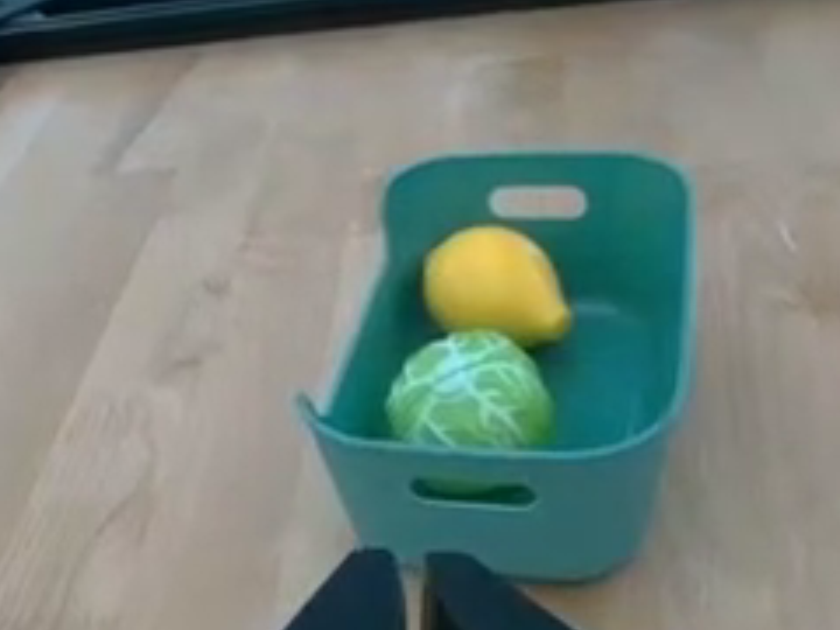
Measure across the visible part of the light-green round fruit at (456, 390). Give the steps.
Physical span ≈ 4.6 cm
Endpoints: (390, 390), (547, 390)
Span in pixels = 547 − 390 = 157 px
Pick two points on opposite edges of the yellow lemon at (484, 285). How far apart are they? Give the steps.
Physical span ≈ 4.4 cm
Endpoints: (425, 285), (558, 285)
Span in pixels = 558 − 425 = 133 px
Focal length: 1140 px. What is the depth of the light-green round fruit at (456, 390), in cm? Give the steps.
Depth = focal length × physical span ÷ span in pixels = 1140 × 4.6 ÷ 157 = 33.4 cm
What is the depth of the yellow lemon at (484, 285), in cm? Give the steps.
Depth = focal length × physical span ÷ span in pixels = 1140 × 4.4 ÷ 133 = 37.7 cm
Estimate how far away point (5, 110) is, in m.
0.650
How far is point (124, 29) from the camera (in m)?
0.688
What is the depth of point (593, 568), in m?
0.313
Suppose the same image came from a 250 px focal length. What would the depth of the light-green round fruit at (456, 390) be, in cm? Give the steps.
Depth = focal length × physical span ÷ span in pixels = 250 × 4.6 ÷ 157 = 7.3 cm
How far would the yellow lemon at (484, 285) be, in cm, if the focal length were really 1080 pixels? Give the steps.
Depth = focal length × physical span ÷ span in pixels = 1080 × 4.4 ÷ 133 = 35.7 cm
